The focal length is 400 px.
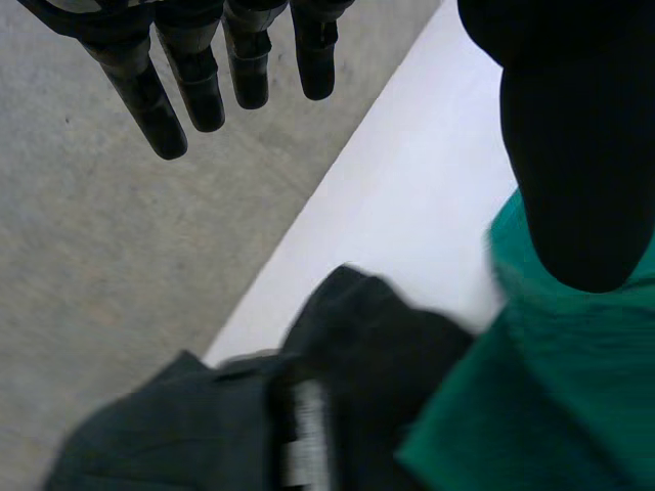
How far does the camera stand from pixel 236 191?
1.953ft

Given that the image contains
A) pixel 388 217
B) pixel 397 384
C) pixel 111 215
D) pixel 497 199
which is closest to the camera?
pixel 397 384

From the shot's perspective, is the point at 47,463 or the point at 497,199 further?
the point at 47,463

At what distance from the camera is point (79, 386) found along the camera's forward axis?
503 millimetres

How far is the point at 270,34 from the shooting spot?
611mm

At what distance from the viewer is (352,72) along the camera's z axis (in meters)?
0.688

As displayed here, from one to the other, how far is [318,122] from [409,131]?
0.199 m

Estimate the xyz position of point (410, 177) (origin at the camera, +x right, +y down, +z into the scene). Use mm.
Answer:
(89, -77, 432)

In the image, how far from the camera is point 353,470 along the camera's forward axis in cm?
18.8

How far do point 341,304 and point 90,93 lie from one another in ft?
1.454

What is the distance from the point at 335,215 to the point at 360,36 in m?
0.367

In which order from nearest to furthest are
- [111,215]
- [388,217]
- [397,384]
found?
[397,384] < [388,217] < [111,215]

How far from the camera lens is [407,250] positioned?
0.357 meters

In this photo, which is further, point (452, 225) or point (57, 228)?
point (57, 228)

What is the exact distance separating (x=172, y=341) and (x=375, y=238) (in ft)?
1.092

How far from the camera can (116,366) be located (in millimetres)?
523

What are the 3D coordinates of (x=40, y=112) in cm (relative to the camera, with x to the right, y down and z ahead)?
(-34.3, -16.3, 47.4)

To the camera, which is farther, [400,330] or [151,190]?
[151,190]

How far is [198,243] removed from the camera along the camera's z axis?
22.44 inches

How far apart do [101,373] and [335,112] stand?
1.707ft

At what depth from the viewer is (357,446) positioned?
0.195 m

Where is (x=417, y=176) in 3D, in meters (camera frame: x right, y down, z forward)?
(0.093, -0.077, 0.424)

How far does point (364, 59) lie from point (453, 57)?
0.195 meters
